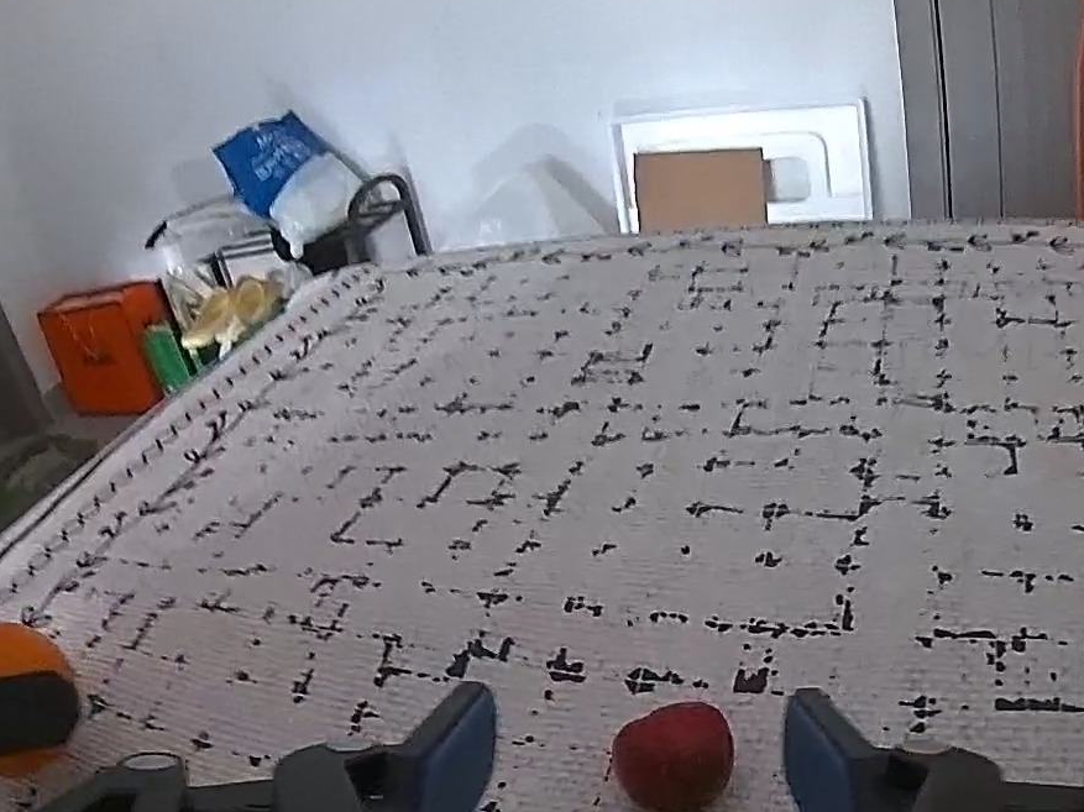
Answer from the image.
1. If the image were rotated by two quarter turns, would the orange box at (92, 334) sit on the left or right?
(1) right
(2) left
(1)
2. To keep a napkin apart from the orange box at (92, 334), which side of the photo, right or left, should it be placed on?
(1) left
(2) right
(2)
